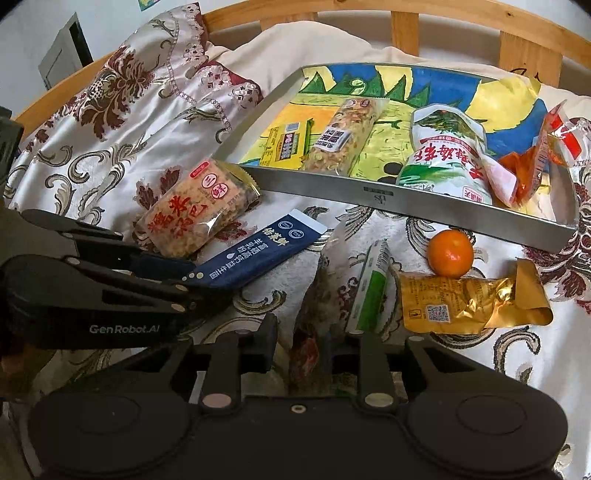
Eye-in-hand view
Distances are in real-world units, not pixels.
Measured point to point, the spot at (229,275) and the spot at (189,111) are 9.9 in apart.
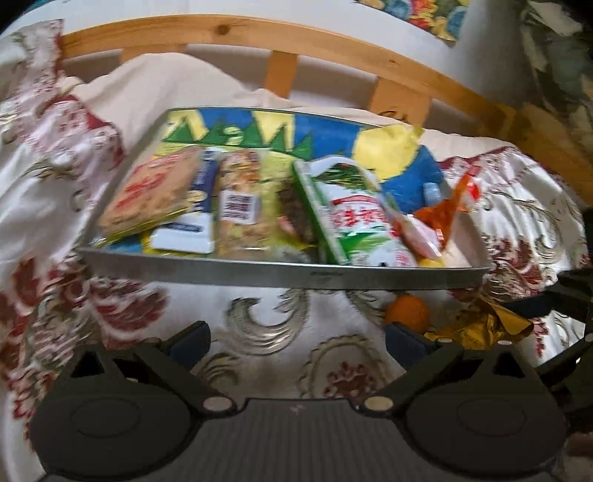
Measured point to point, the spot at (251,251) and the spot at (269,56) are 14.2 in apart.
